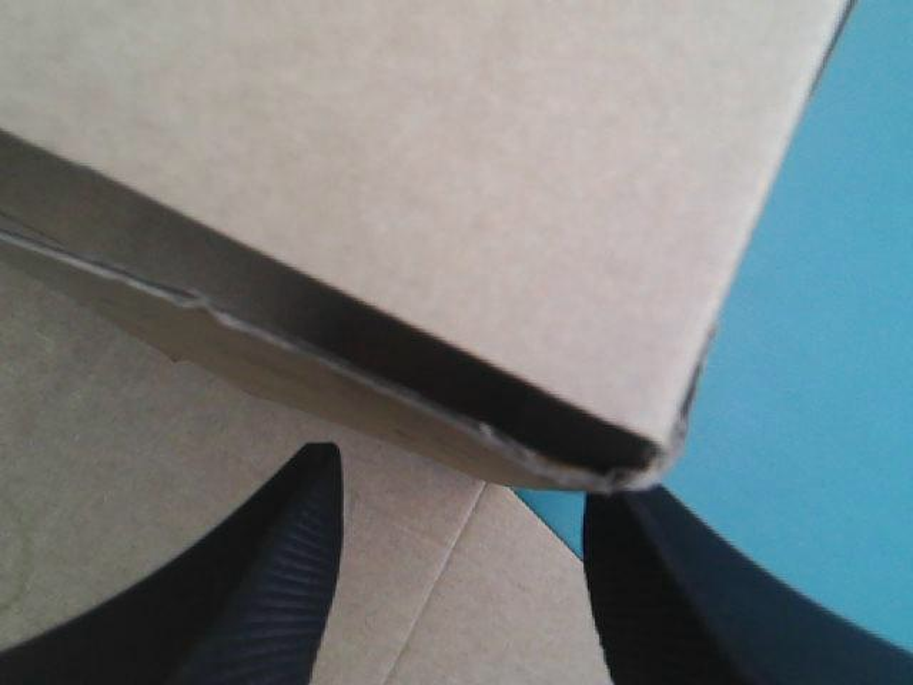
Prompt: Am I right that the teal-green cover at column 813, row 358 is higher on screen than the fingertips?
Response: Yes.

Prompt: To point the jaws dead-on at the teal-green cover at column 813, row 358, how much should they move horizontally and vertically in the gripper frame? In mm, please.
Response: Right: 137 millimetres / down: 42 millimetres.

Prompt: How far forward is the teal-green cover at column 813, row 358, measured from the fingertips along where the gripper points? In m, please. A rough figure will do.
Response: 0.15 metres.

